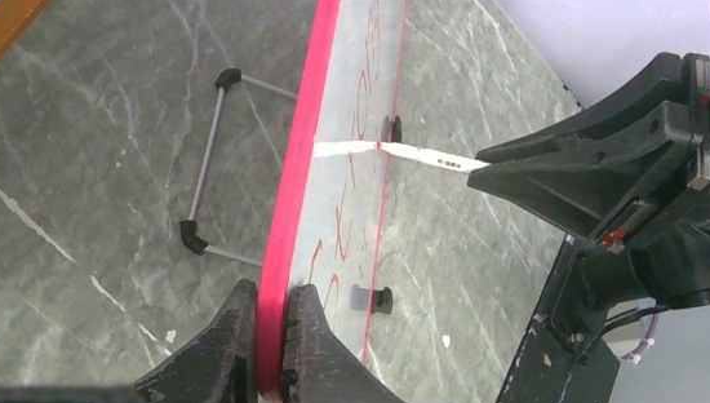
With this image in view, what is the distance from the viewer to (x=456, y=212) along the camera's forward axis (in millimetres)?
552

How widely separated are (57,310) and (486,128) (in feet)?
1.538

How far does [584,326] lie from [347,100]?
0.496 metres

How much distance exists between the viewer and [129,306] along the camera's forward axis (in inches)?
13.40

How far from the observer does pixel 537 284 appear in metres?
0.587

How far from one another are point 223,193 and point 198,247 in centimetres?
5.0

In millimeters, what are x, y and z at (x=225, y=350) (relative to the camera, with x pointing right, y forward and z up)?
(-22, 93, -25)

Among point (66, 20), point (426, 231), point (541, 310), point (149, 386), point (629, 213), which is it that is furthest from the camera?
point (541, 310)

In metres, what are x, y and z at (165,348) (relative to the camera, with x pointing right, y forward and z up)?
(-0.120, 0.338, -0.092)

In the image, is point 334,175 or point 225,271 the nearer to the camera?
point 334,175

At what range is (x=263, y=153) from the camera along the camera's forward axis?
44.1cm

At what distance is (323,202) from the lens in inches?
6.31

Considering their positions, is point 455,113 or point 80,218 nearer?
point 80,218

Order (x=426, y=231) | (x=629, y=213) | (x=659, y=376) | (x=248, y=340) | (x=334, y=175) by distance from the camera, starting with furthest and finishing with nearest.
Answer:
(x=659, y=376)
(x=426, y=231)
(x=629, y=213)
(x=334, y=175)
(x=248, y=340)

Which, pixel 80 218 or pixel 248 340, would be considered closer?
pixel 248 340

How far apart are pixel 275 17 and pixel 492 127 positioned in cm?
27.2

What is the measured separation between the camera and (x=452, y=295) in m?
0.511

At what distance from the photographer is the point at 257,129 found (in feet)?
1.461

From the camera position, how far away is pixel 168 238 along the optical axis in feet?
1.215

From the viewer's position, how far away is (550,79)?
2.444 ft

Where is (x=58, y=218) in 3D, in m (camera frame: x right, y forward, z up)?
(-0.186, 0.332, -0.011)

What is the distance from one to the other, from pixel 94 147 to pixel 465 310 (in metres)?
0.341

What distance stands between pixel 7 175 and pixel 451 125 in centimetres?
41.5
